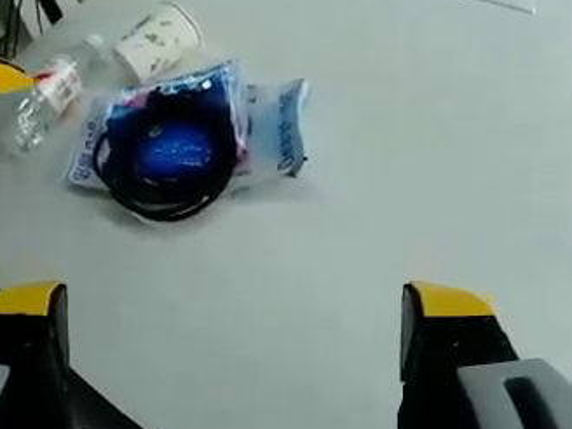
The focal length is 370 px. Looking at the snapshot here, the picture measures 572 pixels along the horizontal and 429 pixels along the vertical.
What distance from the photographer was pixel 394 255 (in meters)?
0.237

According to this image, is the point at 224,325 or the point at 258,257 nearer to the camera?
the point at 224,325

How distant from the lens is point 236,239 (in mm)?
254

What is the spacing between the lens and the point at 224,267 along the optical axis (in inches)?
9.57

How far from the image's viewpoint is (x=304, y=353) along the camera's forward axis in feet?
0.690

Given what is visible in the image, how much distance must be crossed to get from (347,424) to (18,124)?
386 millimetres

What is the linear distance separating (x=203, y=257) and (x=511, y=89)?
0.317 m

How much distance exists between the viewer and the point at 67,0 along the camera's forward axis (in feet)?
4.861

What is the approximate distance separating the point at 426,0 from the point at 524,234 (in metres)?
0.328

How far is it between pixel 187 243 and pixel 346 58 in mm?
237

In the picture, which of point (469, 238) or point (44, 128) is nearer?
point (469, 238)

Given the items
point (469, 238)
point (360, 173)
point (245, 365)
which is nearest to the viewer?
point (245, 365)

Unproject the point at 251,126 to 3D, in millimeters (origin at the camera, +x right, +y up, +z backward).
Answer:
(-27, 72, -295)

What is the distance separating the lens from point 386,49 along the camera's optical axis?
347 millimetres

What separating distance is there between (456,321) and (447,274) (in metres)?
0.147

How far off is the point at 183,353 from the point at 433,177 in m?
0.210

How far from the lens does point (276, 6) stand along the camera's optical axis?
0.414 m

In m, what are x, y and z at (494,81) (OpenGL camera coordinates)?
(0.212, 0.115, -0.307)

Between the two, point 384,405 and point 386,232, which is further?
point 386,232

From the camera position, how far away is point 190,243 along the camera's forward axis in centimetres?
25.5

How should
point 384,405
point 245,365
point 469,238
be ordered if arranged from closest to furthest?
point 384,405 → point 245,365 → point 469,238

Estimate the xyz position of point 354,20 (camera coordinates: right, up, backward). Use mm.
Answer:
(87, 218, -380)

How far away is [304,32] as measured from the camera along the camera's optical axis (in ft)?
1.236
